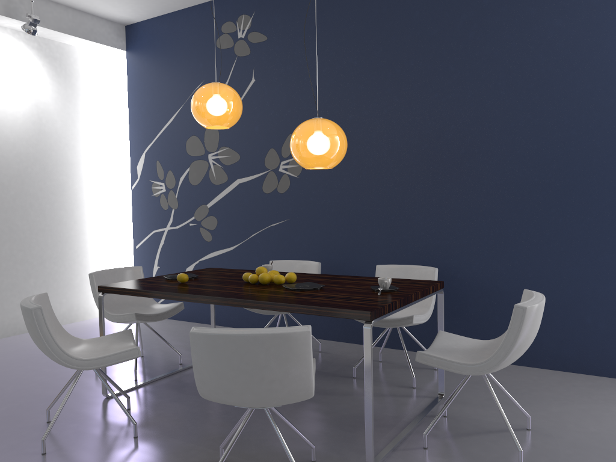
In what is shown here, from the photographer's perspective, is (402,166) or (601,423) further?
(402,166)

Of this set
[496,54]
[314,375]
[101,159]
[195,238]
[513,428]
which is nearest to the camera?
[314,375]

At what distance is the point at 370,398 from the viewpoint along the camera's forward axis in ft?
8.47

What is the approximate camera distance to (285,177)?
17.4ft

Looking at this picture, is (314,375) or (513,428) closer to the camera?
(314,375)

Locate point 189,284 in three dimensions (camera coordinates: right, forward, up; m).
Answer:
(-0.80, 3.61, -0.36)

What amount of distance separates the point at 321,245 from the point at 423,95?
1.65 meters

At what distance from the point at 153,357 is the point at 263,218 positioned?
1.72 m

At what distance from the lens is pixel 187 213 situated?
6021mm

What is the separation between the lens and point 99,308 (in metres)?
3.64

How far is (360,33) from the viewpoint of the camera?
479 centimetres

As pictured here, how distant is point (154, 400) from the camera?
3.61m

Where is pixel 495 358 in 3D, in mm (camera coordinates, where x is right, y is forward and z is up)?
(924, 2622, -628)

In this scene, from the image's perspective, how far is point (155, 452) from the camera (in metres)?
2.85

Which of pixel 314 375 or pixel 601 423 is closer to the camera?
pixel 314 375

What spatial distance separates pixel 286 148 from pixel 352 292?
98.0 inches

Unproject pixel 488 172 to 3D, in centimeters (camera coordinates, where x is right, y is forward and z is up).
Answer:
(144, 426, 47)

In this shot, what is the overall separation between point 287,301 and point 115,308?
2.05m

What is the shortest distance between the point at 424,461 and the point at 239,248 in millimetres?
3384

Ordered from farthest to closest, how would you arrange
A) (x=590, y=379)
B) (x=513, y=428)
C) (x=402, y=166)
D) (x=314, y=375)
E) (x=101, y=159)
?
(x=101, y=159) → (x=402, y=166) → (x=590, y=379) → (x=513, y=428) → (x=314, y=375)

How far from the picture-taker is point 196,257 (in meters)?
5.98

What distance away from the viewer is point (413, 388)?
12.3 ft

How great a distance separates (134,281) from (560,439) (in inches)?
113
